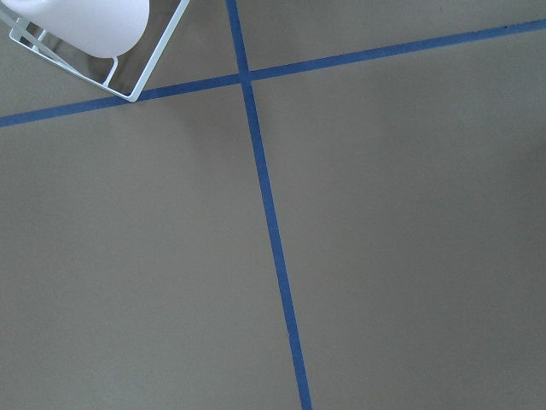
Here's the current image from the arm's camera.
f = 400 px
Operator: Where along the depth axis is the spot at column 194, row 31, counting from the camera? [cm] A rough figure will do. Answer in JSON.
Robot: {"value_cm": 39}
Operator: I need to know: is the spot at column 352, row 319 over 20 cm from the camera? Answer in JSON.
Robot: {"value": true}
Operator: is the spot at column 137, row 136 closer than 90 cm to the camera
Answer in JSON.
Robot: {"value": true}
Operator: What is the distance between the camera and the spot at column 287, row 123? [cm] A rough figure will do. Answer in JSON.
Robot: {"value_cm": 39}
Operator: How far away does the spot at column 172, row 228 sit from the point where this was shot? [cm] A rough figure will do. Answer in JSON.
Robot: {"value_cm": 39}
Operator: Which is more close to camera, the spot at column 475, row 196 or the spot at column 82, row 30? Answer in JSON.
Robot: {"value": "spot at column 82, row 30"}
